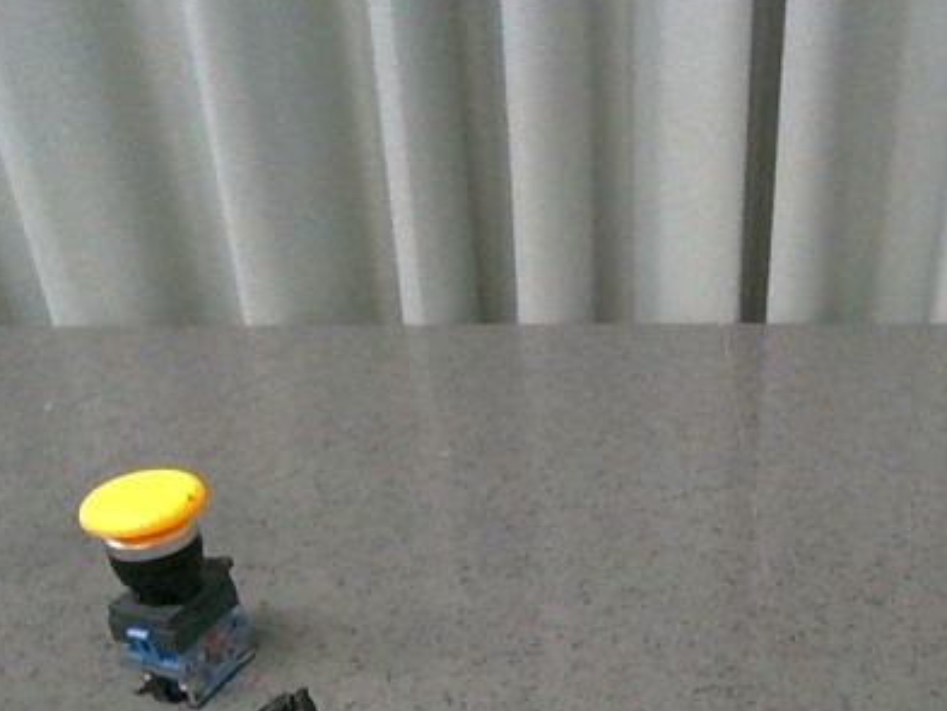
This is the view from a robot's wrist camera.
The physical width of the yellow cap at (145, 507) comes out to 39 mm.
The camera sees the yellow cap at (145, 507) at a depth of 314 mm.
